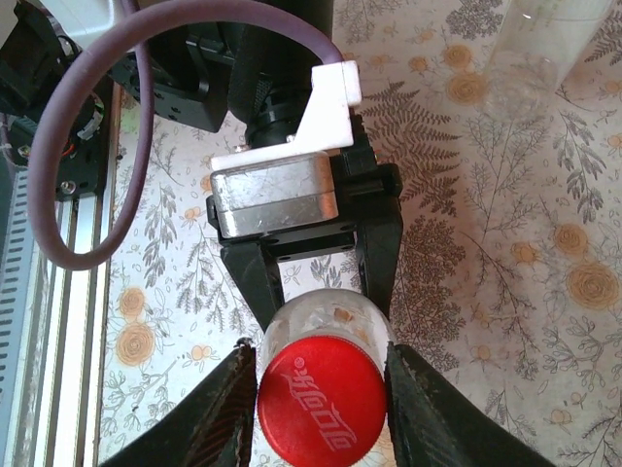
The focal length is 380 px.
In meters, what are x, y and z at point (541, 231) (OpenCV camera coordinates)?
(0.198, -0.005, 0.324)

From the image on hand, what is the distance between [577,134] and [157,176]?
41.9cm

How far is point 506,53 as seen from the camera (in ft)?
0.989

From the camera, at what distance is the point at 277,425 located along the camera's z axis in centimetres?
8.7

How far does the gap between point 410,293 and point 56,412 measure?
0.344 m

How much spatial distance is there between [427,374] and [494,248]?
288 mm

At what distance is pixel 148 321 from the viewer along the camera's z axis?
1.190 feet

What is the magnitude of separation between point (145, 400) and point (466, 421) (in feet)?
1.163

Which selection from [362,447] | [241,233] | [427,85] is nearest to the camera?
[362,447]

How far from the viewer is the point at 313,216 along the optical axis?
0.144m

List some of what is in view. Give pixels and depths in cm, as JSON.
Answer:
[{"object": "red cap", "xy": [322, 399], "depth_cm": 8.7}]

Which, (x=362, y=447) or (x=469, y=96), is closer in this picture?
(x=362, y=447)

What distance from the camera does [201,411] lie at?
0.201ft

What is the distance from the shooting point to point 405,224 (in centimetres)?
34.7

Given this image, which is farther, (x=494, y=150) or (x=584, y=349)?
(x=494, y=150)

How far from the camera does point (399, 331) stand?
0.321 m

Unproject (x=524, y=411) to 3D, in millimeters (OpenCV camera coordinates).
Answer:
(163, 133, 287)

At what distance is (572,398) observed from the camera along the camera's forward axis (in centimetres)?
28.4
